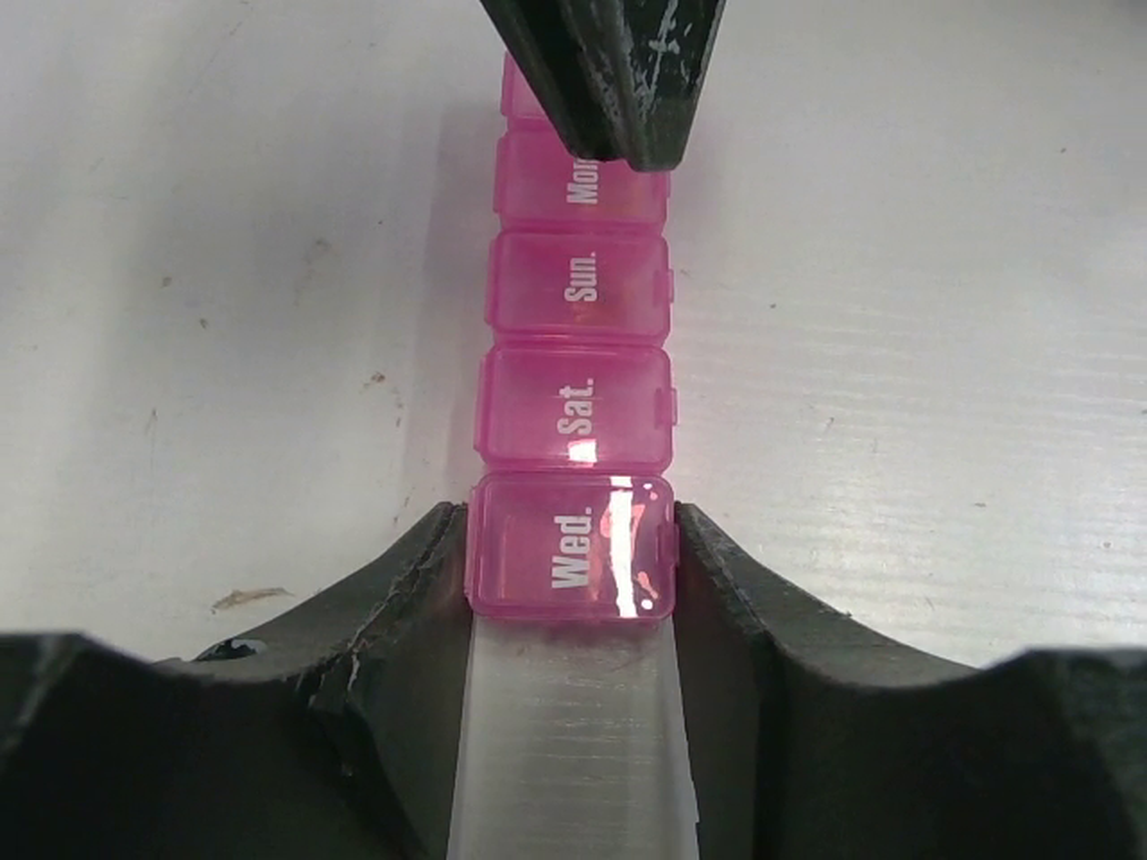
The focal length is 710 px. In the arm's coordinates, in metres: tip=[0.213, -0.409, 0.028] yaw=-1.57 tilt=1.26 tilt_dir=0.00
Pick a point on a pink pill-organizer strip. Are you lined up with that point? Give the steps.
Pink pill-organizer strip: at (570, 541)
Spot straight below the gripper: (574, 522)
Gap right in the image ≈ -0.001 m
Gap up in the image ≈ -0.008 m
Image right, in the arm's axes = (cos(yaw), sin(yaw)) = (cos(-1.57), sin(-1.57)) = (0.001, -1.000)
Image up, in the arm's axes = (-sin(yaw), cos(yaw)) = (1.000, 0.001)
Move = gap right × image right + gap up × image up = -0.001 × (0.001, -1.000) + (-0.008) × (1.000, 0.001) = (-0.008, 0.001) m
Goal = tip + move = (0.213, -0.409) + (-0.008, 0.001) = (0.205, -0.408) m
Length of the move = √((-0.008)² + 0.001²) = 0.008 m
Lined up (within 0.02 m)? 0.008 < 0.02, so yes
